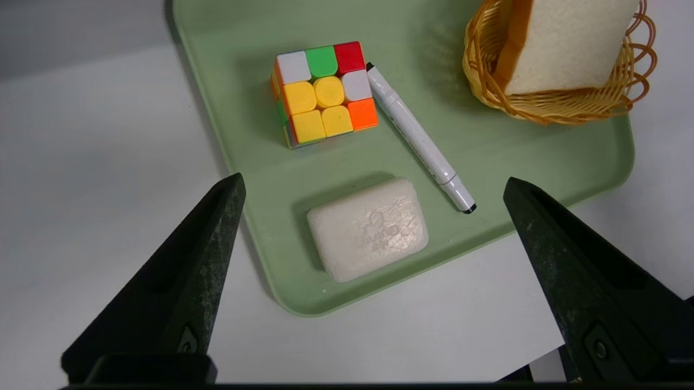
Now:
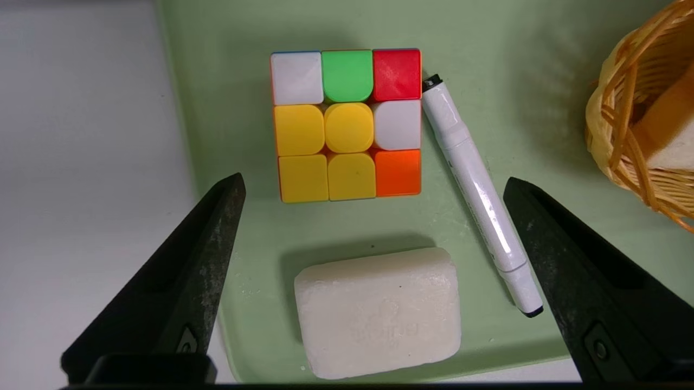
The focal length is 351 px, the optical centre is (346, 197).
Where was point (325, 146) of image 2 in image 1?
[317, 104]
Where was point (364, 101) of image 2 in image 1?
[334, 74]
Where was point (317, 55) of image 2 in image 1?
[303, 52]
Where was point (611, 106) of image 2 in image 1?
[473, 60]
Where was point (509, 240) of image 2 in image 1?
[442, 162]
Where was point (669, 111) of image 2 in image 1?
[506, 59]
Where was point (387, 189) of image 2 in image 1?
[359, 123]
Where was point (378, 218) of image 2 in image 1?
[353, 165]
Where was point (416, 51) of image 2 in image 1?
[357, 42]
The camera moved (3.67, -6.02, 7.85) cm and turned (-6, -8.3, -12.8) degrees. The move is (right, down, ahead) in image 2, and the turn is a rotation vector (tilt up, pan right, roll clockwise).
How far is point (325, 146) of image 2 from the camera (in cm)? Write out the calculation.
Same point in image 1: (317, 104)
Lens distortion: small
Corrected for the turn = (317, 104) rotated by (6, 8.3, 12.8) degrees = (394, 65)
Disparity in y = 65 - 146 = -81 px
Pixels from centre = 65 - 197 = -132 px
Depth = (focal length * move down - pixels from centre * move ahead) / disparity = (351 * (-6.02) - (-132) * 7.85) / (-81) = (-2113.02 - (-1036.2)) / (-81) = -1076.82 / (-81) = 13.3 cm
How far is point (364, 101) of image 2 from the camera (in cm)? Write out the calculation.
Same point in image 1: (334, 74)
Lens distortion: small
Corrected for the turn = (334, 74) rotated by (6, 8.3, 12.8) degrees = (419, 36)
Disparity in y = 36 - 101 = -65 px
Pixels from centre = 36 - 197 = -161 px
Depth = (focal length * move down - pixels from centre * move ahead) / disparity = (351 * (-6.02) - (-161) * 7.85) / (-65) = (-2113.02 - (-1263.85)) / (-65) = -849.17 / (-65) = 13.1 cm
